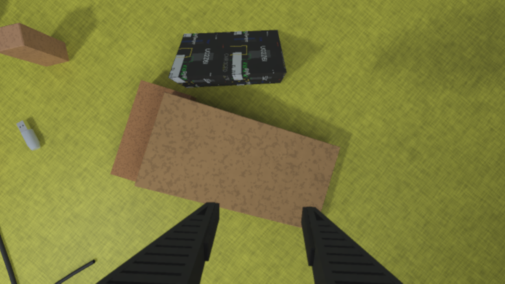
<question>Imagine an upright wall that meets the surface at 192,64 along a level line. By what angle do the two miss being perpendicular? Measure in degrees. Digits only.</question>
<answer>46</answer>
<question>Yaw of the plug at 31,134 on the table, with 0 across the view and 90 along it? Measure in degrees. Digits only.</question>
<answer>61</answer>
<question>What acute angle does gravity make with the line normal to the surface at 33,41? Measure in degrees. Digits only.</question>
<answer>90</answer>
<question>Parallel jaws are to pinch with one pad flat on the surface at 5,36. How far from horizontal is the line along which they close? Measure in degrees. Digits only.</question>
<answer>90</answer>
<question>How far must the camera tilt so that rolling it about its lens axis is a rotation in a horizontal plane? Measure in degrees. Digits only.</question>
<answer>3</answer>
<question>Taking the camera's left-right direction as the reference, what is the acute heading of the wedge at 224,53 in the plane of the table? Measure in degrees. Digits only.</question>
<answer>3</answer>
